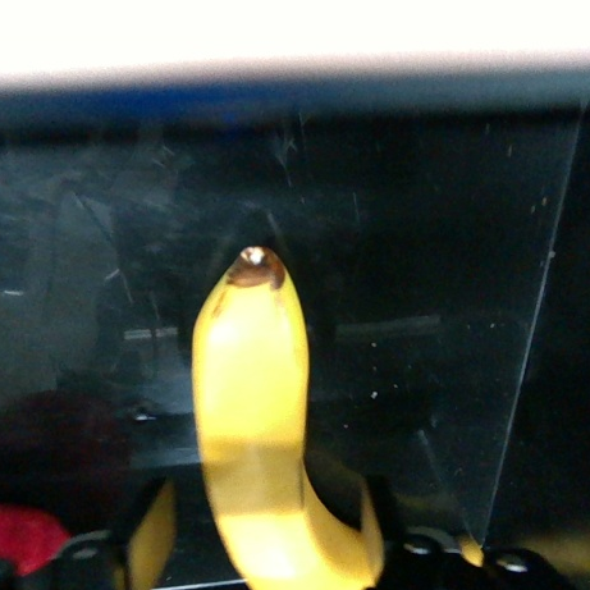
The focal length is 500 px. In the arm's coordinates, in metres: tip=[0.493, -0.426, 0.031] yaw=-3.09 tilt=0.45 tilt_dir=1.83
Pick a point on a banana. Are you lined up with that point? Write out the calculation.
Banana: at (305, 563)
Spot straight below the gripper: (268, 498)
Offset right in the image ≈ 0.012 m
Offset up in the image ≈ -0.036 m
Image right, in the arm's axes = (cos(yaw), sin(yaw)) = (cos(-3.09), sin(-3.09)) = (-0.999, -0.052)
Image up, in the arm's axes = (-sin(yaw), cos(yaw)) = (0.052, -0.999)
Move = offset right × image right + offset up × image up = 0.012 × (-0.999, -0.052) + (-0.036) × (0.052, -0.999) = (-0.014, 0.035) m
Goal = tip + move = (0.493, -0.426) + (-0.014, 0.035) = (0.479, -0.391) m
Length of the move = √((-0.014)² + 0.035²) = 0.038 m
Lined up (within 0.02 m)? 0.038 ≥ 0.02, so no
